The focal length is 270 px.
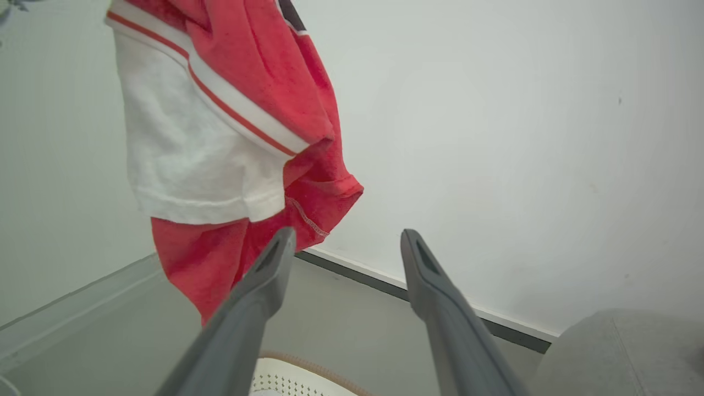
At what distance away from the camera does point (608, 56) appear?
1.381ft

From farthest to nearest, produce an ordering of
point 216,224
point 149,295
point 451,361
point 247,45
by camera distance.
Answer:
1. point 149,295
2. point 216,224
3. point 247,45
4. point 451,361

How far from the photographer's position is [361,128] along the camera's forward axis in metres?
0.692

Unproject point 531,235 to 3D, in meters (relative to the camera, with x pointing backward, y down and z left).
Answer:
(-0.580, 0.037, -0.400)

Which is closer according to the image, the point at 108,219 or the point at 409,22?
the point at 409,22

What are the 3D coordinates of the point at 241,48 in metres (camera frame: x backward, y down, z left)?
(-0.123, -0.079, 0.050)

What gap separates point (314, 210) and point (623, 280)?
672 millimetres

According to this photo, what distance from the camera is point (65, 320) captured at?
24.48 inches

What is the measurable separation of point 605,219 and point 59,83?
1060mm

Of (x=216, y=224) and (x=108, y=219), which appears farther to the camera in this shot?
(x=108, y=219)

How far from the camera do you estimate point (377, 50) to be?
605mm

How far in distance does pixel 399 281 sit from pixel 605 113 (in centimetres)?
59.1

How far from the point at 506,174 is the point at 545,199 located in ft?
0.304

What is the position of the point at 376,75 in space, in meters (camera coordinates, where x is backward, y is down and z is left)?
(-0.625, -0.338, -0.063)

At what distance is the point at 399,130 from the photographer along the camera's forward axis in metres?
0.645

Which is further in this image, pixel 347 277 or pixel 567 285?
pixel 347 277

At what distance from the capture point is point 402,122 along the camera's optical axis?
635 millimetres

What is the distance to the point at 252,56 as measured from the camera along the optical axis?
0.413 feet

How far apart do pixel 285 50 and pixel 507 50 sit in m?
0.532

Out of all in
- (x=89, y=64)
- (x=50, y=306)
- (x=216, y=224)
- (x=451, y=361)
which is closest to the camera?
(x=451, y=361)

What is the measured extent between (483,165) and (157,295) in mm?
956

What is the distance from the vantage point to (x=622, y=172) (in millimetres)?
464

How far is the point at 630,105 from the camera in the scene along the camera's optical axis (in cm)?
42.7
